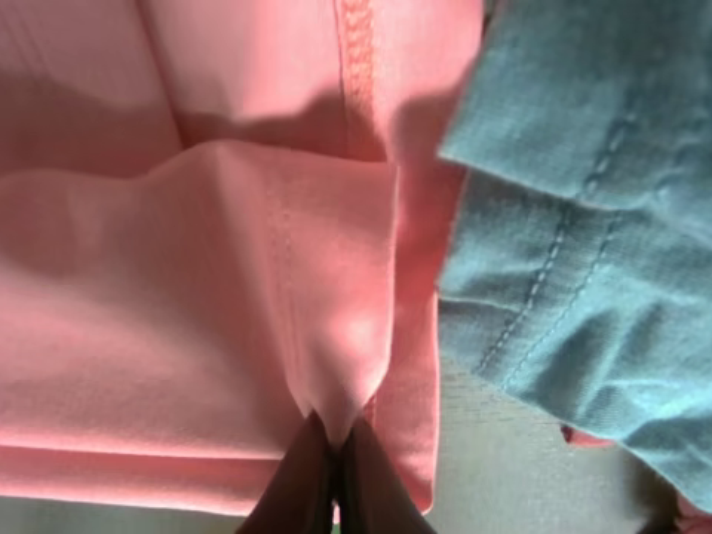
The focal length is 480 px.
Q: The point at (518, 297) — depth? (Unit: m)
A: 0.103 metres
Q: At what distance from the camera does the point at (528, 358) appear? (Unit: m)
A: 0.110 metres
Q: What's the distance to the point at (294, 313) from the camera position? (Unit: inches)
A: 3.8 inches
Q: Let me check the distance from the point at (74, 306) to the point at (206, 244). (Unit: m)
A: 0.033 metres
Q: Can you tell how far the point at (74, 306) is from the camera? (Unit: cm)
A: 9.9 centimetres
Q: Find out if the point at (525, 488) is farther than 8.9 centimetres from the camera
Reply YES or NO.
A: YES
